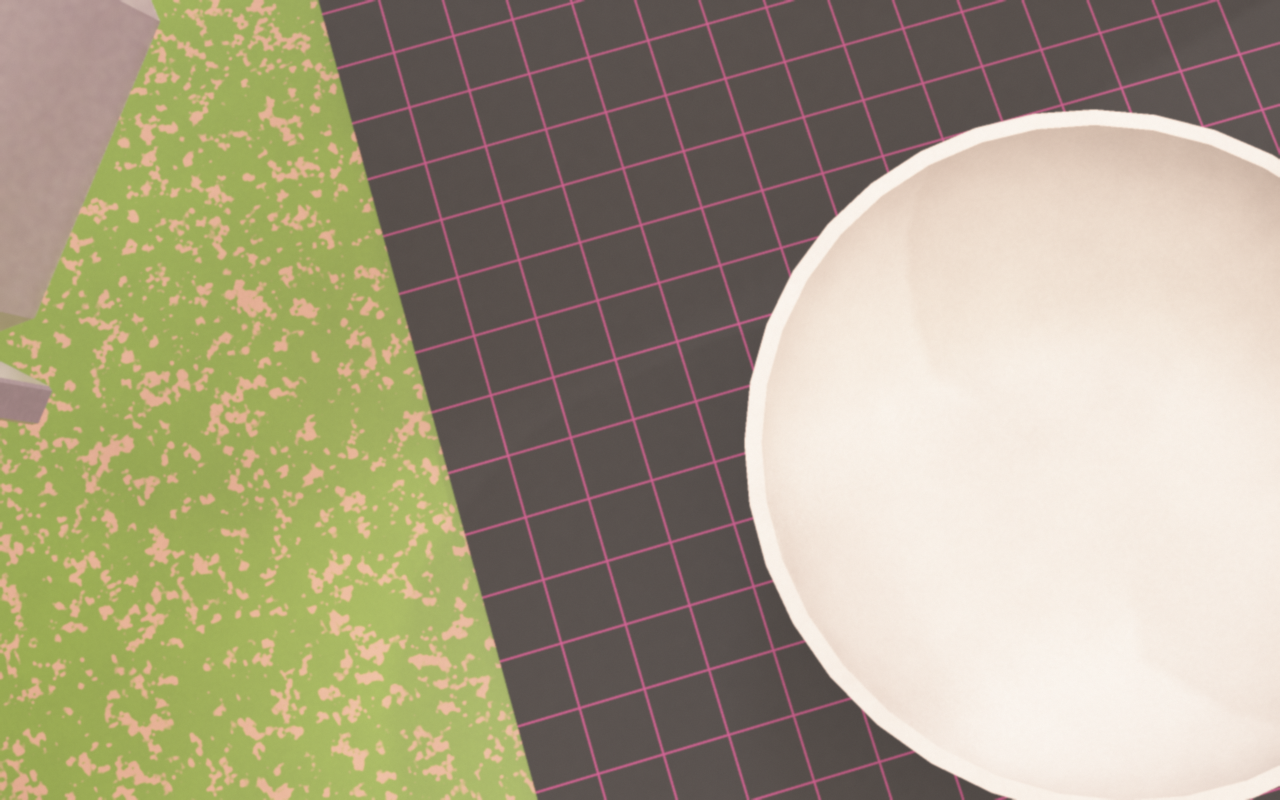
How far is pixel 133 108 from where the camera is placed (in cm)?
41.5

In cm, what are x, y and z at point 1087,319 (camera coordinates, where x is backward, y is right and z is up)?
(-39.3, 9.0, 1.6)

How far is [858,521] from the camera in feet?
1.244

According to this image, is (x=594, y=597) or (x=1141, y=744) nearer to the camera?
(x=1141, y=744)

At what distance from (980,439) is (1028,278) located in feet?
0.111

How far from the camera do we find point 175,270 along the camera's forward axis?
405 mm

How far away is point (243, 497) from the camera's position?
39.3 centimetres

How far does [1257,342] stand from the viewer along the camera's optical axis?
385 mm

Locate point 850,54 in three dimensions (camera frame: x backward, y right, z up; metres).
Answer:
(-0.413, 0.044, 0.073)

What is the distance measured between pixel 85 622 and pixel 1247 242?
9.40 inches

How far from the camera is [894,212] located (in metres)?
0.374

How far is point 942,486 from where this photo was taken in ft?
1.263

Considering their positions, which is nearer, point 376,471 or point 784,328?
point 784,328

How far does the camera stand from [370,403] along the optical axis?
39.7 cm

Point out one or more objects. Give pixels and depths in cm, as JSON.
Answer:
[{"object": "bowl", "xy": [1041, 457], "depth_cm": 38.6}]

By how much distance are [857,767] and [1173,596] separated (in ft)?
0.228

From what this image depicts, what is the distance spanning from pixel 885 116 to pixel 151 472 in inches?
6.59
